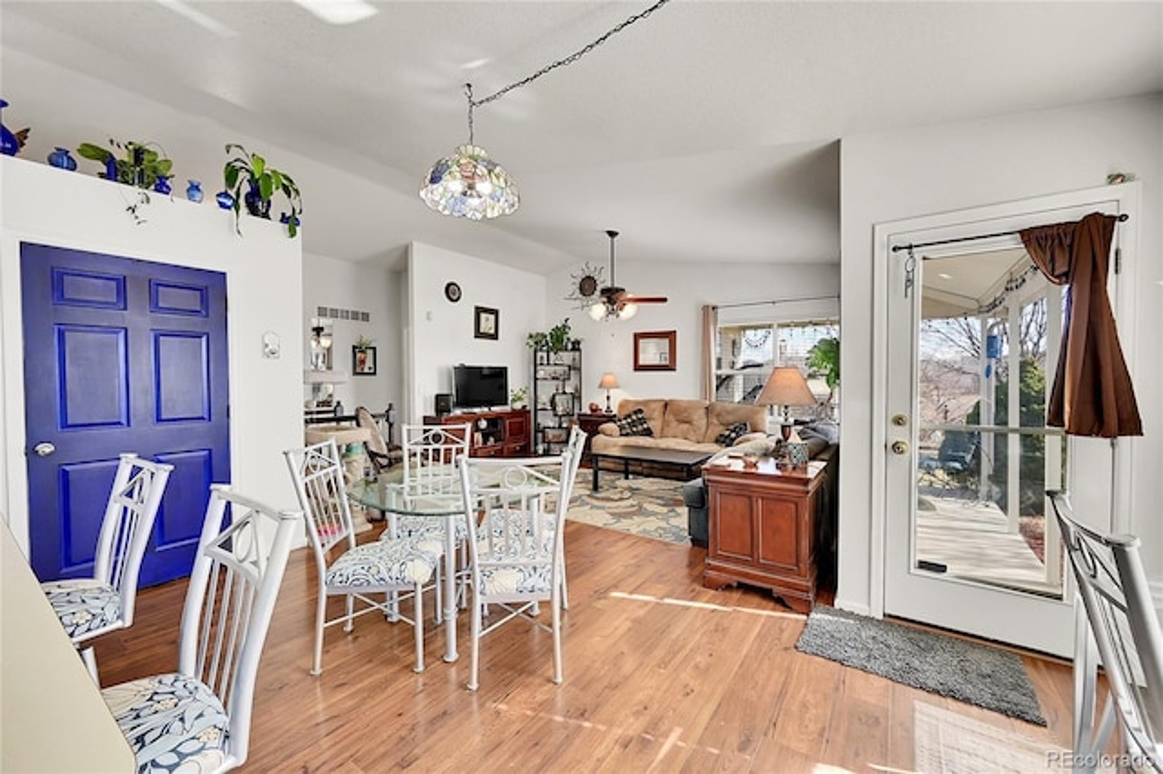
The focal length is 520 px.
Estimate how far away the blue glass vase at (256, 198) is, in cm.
346.7
